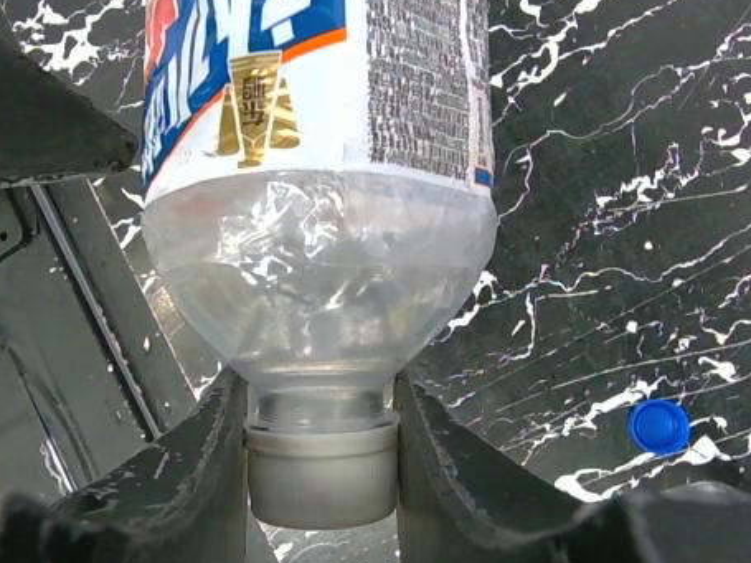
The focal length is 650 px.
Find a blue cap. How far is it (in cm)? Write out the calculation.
Location: (659, 426)
Edge pixels: (628, 427), (690, 427)
Size in the image = 690 − 628 = 62 px
True size ≈ 3.3 cm
Distance from the camera = focal length × true size ÷ size in the image = 650 × 3.3 ÷ 62 = 34.6 cm
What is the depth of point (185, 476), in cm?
8.5
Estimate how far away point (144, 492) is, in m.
0.080
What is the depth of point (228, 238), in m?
0.103
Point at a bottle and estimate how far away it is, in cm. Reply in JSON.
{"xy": [312, 96], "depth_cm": 9.8}
